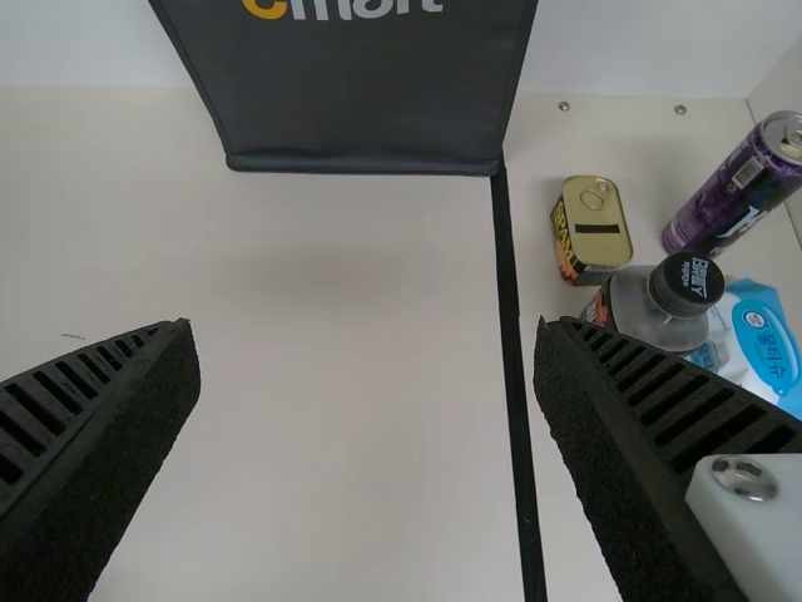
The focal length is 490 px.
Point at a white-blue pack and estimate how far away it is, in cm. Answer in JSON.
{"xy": [760, 345], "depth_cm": 41.1}
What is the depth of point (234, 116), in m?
0.485
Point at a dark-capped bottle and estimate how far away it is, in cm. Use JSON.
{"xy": [664, 301], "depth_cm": 30.9}
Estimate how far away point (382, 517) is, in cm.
40.0
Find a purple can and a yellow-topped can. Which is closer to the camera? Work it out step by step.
Purple can: at (733, 190), depth: about 41.6 cm
Yellow-topped can: at (592, 233), depth: about 46.7 cm
Comparison: 41.6 < 46.7
Closer to the camera: purple can
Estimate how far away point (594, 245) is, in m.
0.462
